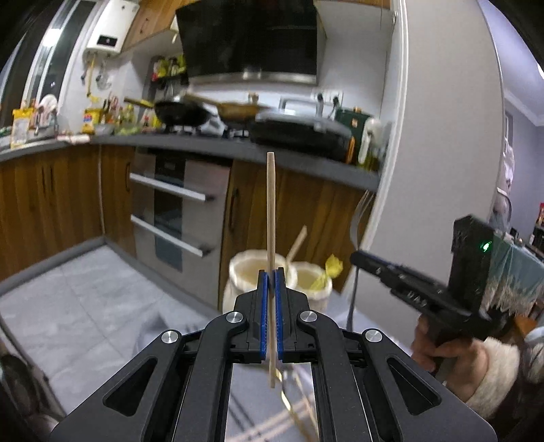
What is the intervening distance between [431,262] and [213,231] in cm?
67.7

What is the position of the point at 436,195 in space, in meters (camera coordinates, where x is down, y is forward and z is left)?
(-0.061, 0.334, -0.339)

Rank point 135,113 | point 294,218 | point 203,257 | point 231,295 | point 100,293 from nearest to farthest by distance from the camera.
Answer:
point 231,295, point 294,218, point 203,257, point 100,293, point 135,113

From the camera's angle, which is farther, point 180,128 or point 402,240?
point 180,128

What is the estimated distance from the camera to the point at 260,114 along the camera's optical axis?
520mm

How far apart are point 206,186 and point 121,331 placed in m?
0.761

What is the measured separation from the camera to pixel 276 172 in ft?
1.920

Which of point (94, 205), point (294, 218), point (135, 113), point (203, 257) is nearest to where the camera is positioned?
point (294, 218)

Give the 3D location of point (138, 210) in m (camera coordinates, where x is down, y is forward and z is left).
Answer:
(-0.070, 0.886, 0.660)

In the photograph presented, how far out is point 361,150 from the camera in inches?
19.14

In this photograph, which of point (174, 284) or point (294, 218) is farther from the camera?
point (174, 284)

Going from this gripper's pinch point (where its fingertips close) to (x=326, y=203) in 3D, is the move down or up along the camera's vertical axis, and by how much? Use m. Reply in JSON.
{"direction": "up", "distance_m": 0.091}

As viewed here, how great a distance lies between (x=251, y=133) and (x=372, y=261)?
48.8 cm

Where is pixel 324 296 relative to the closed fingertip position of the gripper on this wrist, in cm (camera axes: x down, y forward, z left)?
(7.0, 15.8, -7.7)

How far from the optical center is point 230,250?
72.2 centimetres

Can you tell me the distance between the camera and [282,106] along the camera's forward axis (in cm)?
101.3

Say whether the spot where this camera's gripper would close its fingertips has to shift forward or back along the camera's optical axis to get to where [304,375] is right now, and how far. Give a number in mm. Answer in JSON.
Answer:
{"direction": "forward", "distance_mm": 131}

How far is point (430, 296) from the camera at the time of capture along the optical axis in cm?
13.3

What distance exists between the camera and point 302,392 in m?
0.230

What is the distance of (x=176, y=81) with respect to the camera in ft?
3.910

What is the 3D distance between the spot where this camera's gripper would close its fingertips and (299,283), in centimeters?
22.0

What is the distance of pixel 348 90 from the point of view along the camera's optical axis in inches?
34.84

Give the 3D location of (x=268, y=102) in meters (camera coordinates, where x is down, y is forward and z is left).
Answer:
(-0.699, 1.060, 0.023)

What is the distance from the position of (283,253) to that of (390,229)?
0.336 m

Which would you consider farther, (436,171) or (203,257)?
(203,257)

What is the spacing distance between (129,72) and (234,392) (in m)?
2.009

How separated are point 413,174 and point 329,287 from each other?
0.948 feet
